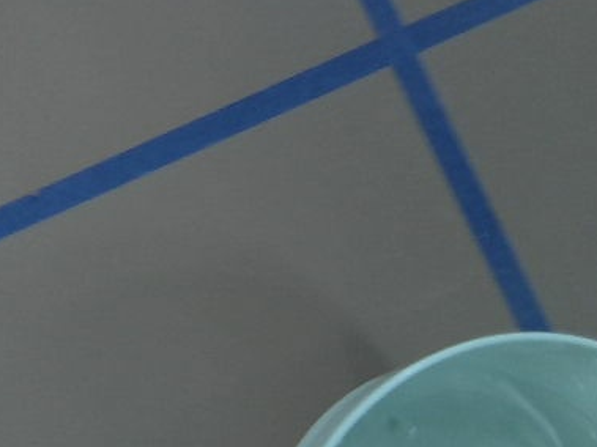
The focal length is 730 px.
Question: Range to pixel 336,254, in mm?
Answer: 253mm

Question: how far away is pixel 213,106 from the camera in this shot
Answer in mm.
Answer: 248mm

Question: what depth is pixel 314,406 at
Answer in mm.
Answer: 251mm

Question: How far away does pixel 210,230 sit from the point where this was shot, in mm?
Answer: 247mm

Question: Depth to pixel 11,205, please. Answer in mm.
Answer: 239mm

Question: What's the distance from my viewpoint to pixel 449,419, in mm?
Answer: 227mm

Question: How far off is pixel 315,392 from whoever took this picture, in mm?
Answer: 251mm

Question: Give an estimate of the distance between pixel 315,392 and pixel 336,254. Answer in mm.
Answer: 48mm

